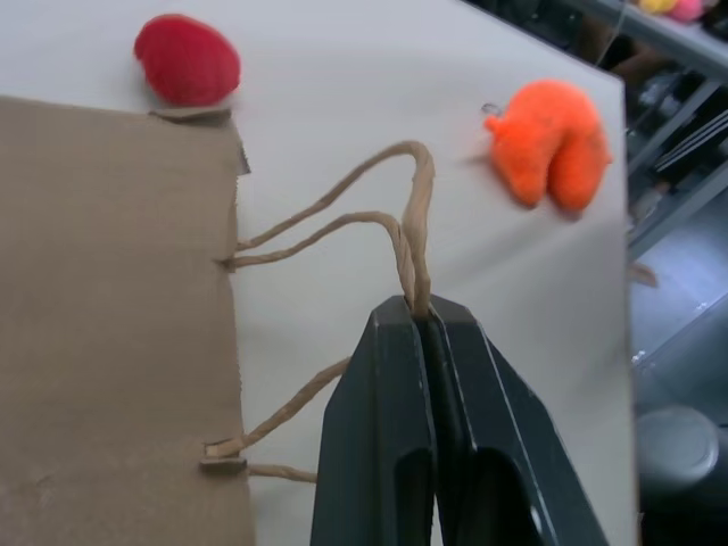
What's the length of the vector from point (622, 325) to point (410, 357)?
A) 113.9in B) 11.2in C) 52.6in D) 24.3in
B
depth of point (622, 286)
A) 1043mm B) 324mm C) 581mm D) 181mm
B
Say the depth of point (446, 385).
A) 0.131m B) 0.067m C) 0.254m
B
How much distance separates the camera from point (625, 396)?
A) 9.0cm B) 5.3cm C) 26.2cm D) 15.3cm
C
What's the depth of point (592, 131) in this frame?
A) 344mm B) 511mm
A
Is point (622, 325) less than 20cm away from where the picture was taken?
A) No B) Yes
A
